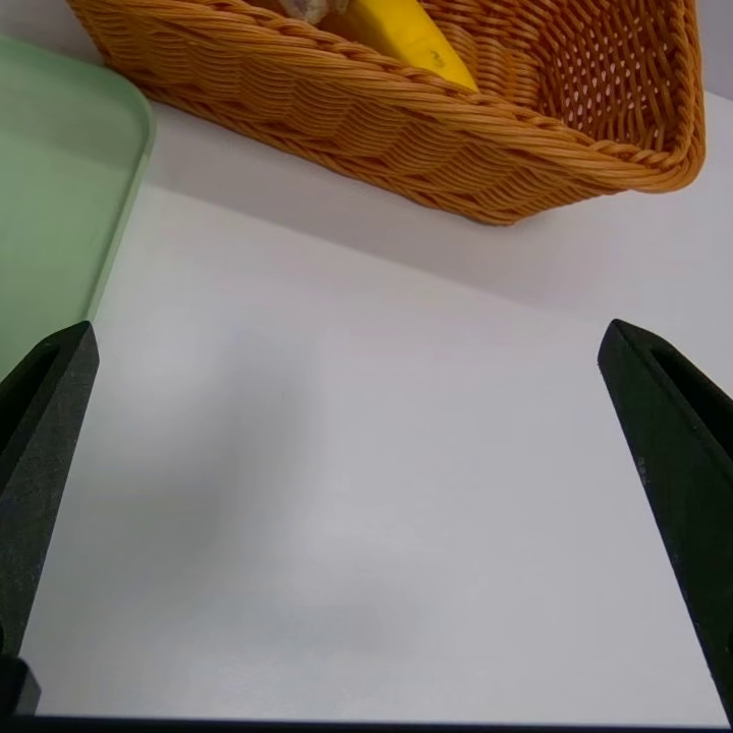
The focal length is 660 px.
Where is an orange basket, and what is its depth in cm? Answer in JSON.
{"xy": [571, 67], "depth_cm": 35.9}
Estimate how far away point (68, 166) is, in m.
0.288
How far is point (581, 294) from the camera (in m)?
0.339
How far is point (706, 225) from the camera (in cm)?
38.6
